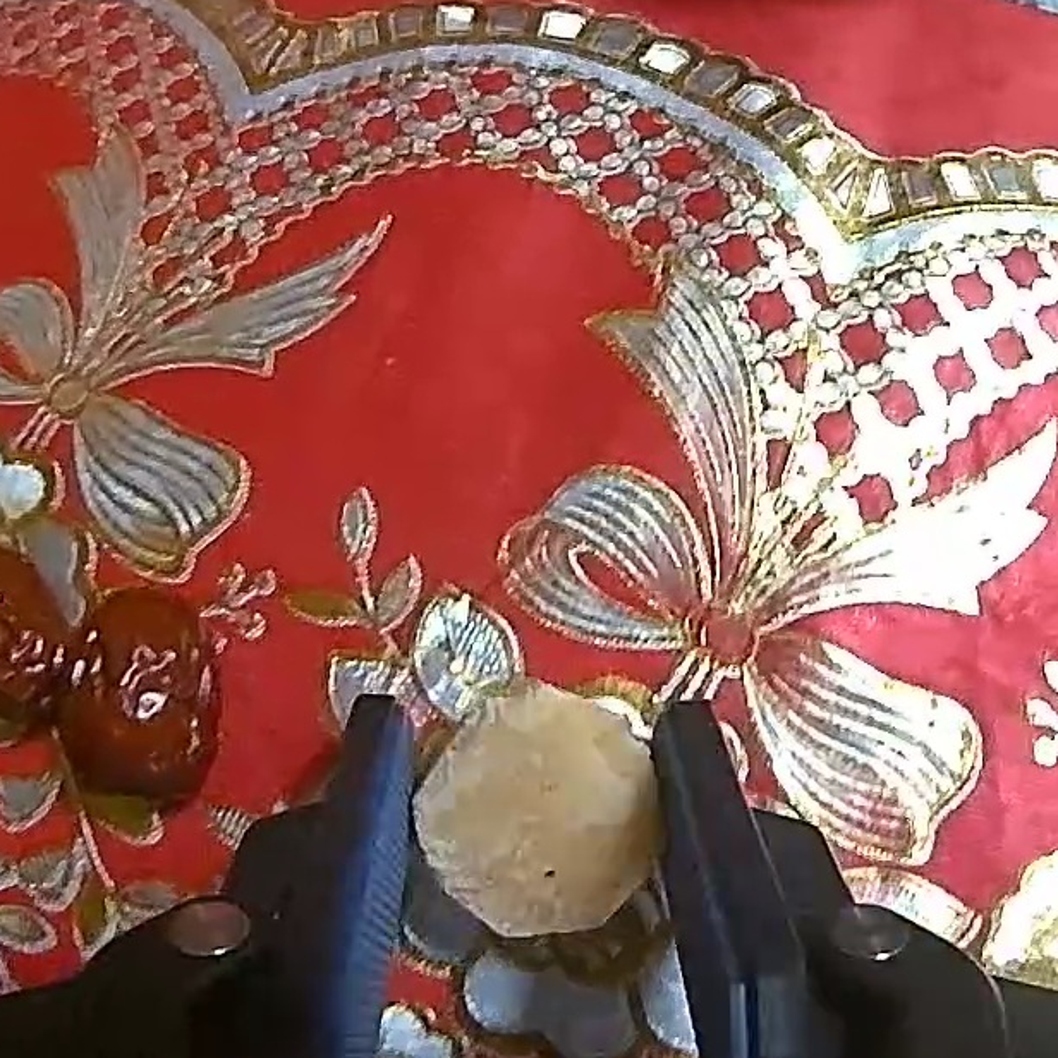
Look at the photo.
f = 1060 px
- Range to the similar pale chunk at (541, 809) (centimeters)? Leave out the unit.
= 11.1
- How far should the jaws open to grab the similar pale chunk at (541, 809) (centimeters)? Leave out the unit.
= 2.7
